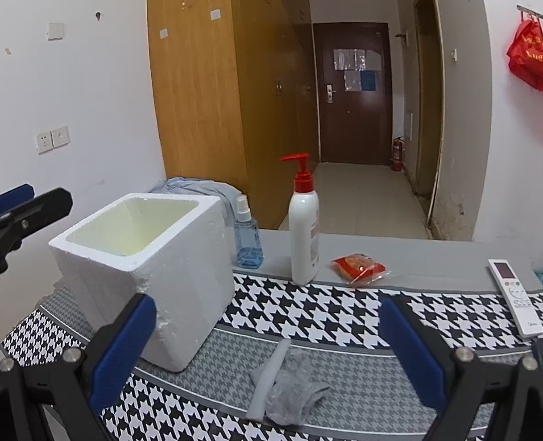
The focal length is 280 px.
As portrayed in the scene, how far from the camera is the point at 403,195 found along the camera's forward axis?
8.663 feet

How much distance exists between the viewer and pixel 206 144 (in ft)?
5.018

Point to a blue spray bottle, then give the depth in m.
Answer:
(249, 235), 0.459 m

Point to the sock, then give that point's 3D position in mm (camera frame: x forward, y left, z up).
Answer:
(289, 383), at (241, -19, -165)

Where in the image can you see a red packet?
(358,267)

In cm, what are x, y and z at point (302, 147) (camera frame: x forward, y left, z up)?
(279.6, -32.5, 76.8)

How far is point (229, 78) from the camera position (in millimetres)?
1305

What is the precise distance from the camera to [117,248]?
0.368 m

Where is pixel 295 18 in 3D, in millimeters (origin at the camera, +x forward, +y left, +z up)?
(2250, -253, 2080)

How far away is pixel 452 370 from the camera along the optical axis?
58 mm

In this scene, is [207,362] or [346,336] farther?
[346,336]

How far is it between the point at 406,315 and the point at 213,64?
5.037ft

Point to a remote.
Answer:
(515,298)

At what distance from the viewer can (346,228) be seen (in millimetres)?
2117

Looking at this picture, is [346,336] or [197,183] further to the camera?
[197,183]

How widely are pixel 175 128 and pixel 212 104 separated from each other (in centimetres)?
30.8

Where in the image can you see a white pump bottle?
(305,226)

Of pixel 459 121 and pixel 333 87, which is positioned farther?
pixel 333 87

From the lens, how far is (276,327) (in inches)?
13.78

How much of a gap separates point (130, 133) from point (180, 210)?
4.247ft

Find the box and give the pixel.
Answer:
[147,267]

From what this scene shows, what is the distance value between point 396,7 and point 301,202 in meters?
3.917

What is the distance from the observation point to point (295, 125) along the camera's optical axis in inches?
97.02
